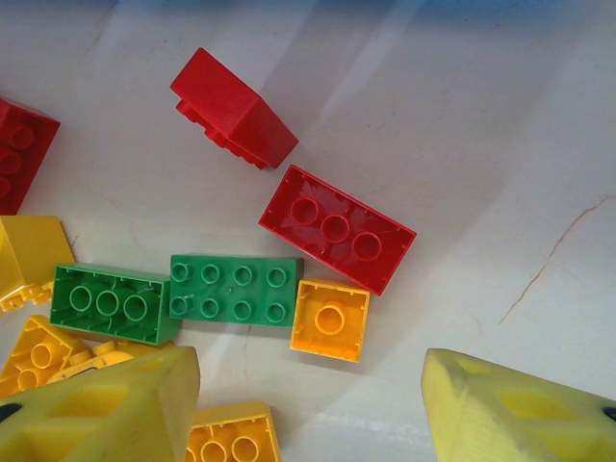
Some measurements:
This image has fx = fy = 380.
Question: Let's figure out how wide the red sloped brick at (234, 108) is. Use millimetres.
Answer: 24 millimetres

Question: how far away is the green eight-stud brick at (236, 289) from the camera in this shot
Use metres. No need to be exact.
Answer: 0.18 metres

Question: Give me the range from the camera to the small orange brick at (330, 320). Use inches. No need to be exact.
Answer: 7 inches

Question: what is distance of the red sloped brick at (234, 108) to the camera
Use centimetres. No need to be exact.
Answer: 13 centimetres

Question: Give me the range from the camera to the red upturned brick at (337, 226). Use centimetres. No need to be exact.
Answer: 17 centimetres

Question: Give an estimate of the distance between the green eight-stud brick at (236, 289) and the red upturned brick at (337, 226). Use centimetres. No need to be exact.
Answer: 6 centimetres

